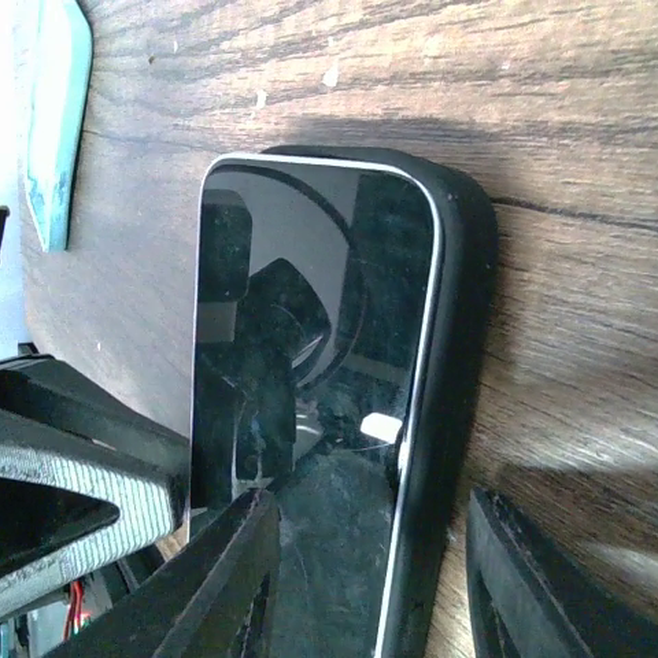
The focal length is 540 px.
To line the hand up with the black phone case seen at column 469, row 240, how far left or right, and how far up or down? Roughly is fine.
right: 1 in, up: 2 in
From the camera, how far is the black phone case seen at column 469, row 240? Roughly is fine.
approx. 3 in
